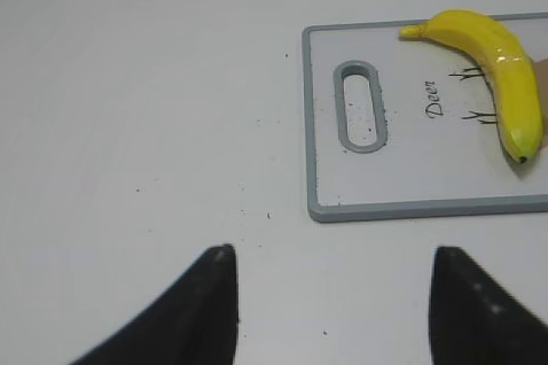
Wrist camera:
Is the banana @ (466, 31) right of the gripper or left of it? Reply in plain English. Easy: right.
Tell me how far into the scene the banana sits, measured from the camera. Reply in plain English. The camera is 493 millimetres from the banana.
